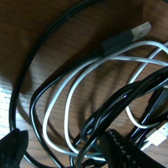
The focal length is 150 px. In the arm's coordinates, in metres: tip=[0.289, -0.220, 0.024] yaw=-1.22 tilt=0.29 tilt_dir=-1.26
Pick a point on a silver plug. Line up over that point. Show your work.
Silver plug: at (141, 30)
Going straight down, the gripper lands at: (53, 109)
Error right in the image ≈ 0.067 m
Error up in the image ≈ 0.060 m
Image right, in the arm's axes = (cos(yaw), sin(yaw)) = (cos(-1.22), sin(-1.22)) = (0.344, -0.939)
Image up, in the arm's axes = (-sin(yaw), cos(yaw)) = (0.939, 0.344)
Move = error right × image right + error up × image up = 0.067 × (0.344, -0.939) + 0.060 × (0.939, 0.344) = (0.079, -0.042) m
Target = tip + move = (0.289, -0.220) + (0.079, -0.042) = (0.368, -0.262) m
Length of the move = √(0.079² + (-0.042)²) = 0.089 m
Lined up to begin with (within 0.02 m)? 0.089 ≥ 0.02, so no
